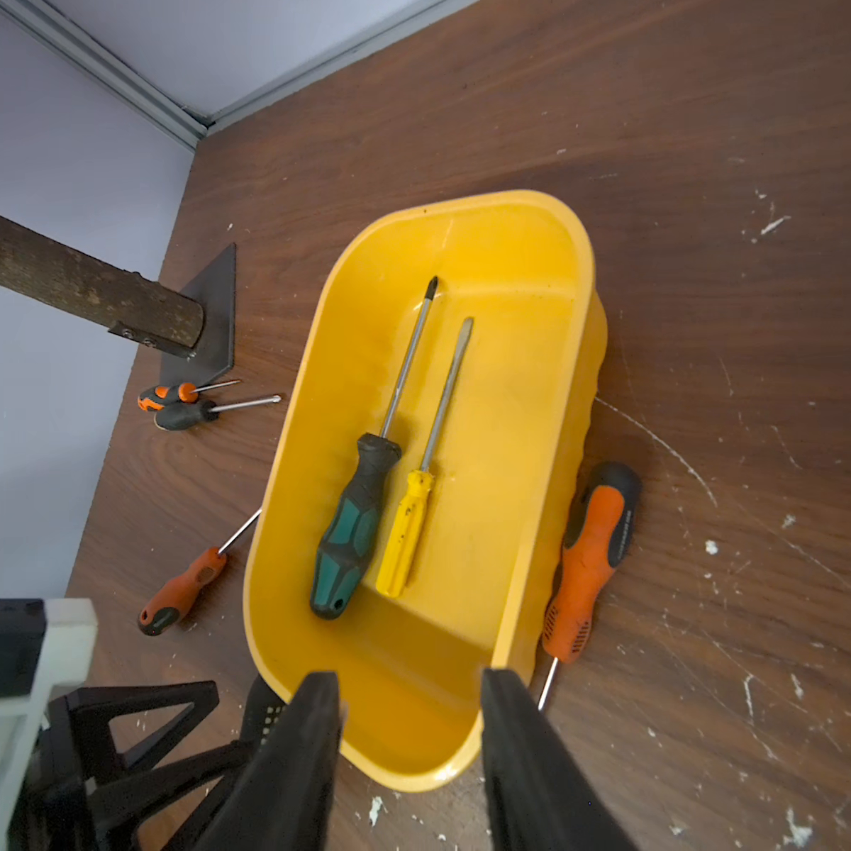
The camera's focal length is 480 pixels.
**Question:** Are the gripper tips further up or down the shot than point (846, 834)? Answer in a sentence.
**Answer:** In the shot, the gripper tips appear further up.

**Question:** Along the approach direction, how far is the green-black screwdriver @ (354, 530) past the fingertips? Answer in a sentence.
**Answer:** The forward distance from the fingertips along the approach axis to the green-black screwdriver @ (354, 530) is 16.8 cm.

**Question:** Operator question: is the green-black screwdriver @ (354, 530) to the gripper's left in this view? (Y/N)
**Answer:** Y

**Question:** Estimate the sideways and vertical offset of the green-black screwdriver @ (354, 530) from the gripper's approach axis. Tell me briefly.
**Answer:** Go 2.2 cm left and 9.1 cm down.

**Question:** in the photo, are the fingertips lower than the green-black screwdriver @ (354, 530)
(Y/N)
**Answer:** Y.

